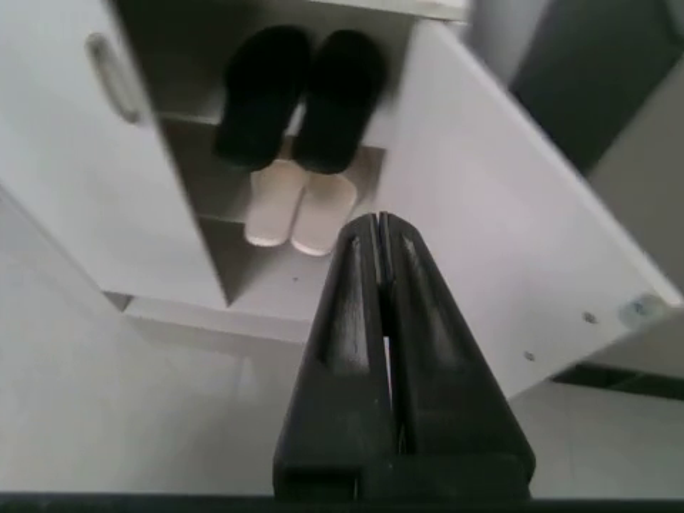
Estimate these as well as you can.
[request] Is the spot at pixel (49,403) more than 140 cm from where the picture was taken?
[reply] No
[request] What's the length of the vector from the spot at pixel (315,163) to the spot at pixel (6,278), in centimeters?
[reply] That's roughly 98.0 cm.
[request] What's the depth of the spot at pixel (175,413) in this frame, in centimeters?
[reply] The depth is 100.8 cm.
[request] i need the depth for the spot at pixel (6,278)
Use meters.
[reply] Estimated at 1.133 m.
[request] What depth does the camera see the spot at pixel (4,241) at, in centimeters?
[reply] The depth is 117.0 cm.
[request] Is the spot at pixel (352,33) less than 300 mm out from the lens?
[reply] No
